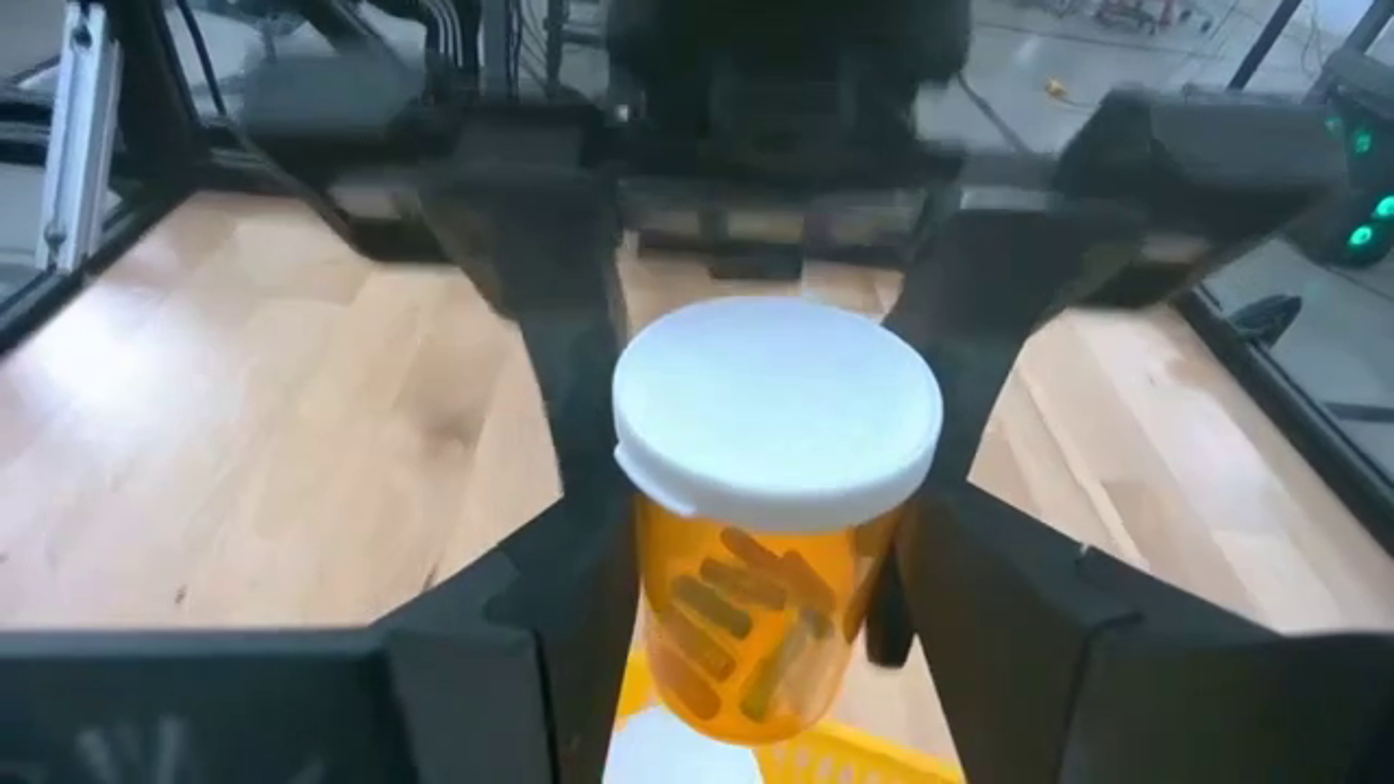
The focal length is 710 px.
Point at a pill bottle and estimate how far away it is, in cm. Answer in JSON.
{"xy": [776, 395], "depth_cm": 10.1}
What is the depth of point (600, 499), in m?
0.09
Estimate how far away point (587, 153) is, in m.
0.13
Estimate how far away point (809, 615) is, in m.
0.10
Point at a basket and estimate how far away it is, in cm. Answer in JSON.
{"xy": [835, 754], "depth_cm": 21.3}
